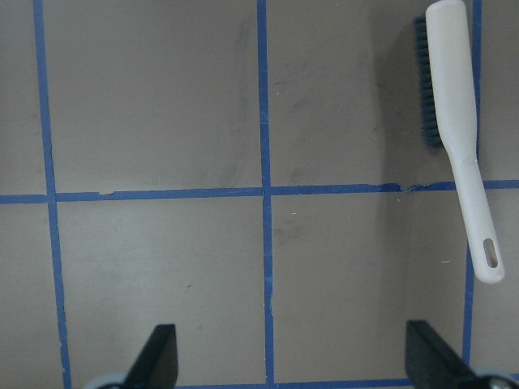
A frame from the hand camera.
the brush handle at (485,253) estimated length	12 centimeters.
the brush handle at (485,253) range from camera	35 centimeters.
